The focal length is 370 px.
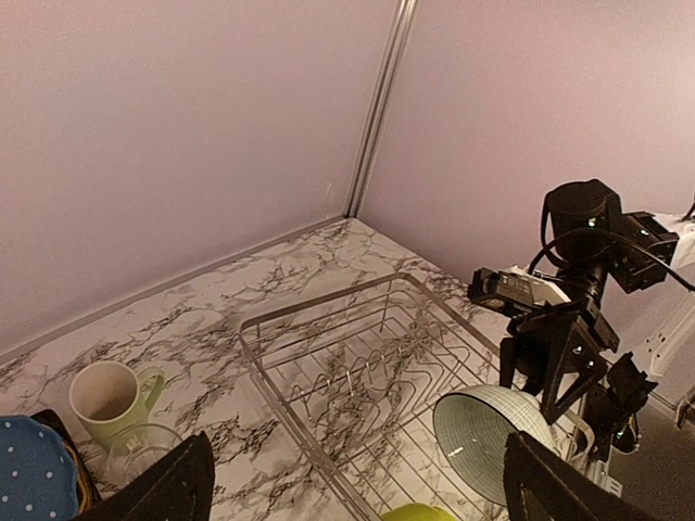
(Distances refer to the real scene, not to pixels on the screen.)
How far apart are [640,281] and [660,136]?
445 millimetres

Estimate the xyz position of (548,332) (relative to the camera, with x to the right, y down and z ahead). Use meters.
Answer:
(0.167, 0.055, 0.281)

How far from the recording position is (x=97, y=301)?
51.3 cm

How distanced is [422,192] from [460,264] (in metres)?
0.20

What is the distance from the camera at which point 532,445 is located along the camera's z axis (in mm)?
79

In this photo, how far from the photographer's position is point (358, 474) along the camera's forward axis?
408mm

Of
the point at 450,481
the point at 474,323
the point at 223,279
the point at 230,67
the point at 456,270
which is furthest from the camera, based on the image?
the point at 456,270

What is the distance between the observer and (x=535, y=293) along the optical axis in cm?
28.5

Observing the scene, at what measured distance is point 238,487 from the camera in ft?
1.17

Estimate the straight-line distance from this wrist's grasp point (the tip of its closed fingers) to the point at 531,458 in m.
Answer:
0.05

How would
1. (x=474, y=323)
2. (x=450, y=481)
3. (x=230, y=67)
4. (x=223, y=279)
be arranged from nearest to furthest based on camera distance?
(x=450, y=481)
(x=230, y=67)
(x=223, y=279)
(x=474, y=323)

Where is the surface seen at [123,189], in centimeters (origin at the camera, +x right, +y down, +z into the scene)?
(-34.9, -11.9, 47.2)

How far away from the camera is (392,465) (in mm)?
429

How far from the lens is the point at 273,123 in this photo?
25.49 inches

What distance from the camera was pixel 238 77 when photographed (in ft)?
1.75

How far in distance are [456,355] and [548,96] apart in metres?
0.55

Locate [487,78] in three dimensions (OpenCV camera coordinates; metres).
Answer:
(0.287, -0.409, 0.685)

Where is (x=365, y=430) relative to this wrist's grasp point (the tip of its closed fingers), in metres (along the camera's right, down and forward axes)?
(0.014, 0.167, 0.373)

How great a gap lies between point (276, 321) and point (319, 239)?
0.30 metres

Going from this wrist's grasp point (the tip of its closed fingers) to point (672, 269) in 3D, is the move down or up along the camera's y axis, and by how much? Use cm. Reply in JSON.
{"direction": "up", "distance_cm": 5.1}

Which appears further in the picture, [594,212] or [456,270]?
[456,270]

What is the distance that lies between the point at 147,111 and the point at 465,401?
0.54 meters

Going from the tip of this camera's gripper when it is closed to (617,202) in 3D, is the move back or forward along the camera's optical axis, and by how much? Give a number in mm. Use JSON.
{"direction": "forward", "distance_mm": 189}

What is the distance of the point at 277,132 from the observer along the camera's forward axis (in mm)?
667

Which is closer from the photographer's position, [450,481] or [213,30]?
[450,481]

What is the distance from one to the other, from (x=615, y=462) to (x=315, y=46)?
94.8cm

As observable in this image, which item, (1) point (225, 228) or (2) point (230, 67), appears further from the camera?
(1) point (225, 228)
